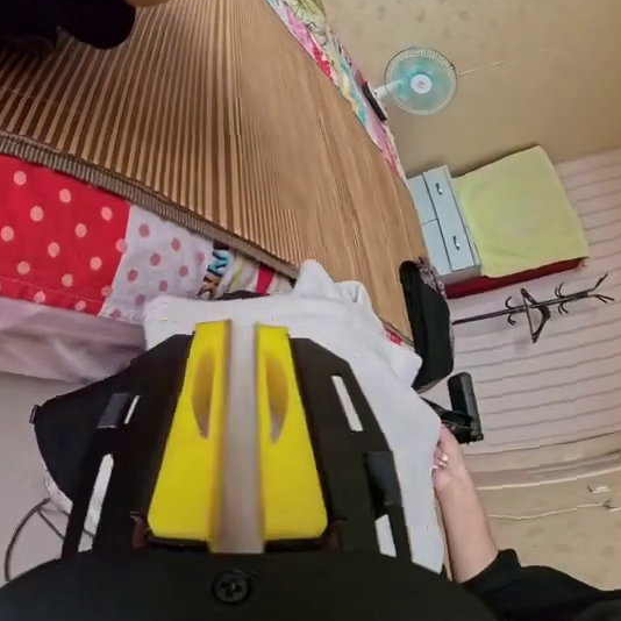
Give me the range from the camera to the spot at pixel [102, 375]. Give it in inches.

12.9 inches

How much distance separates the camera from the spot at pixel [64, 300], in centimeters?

18.0 centimeters

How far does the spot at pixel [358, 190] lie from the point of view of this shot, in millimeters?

804 millimeters

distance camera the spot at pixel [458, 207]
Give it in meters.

2.475 meters

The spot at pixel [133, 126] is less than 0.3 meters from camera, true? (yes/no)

Yes

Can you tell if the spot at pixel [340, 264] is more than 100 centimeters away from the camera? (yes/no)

No

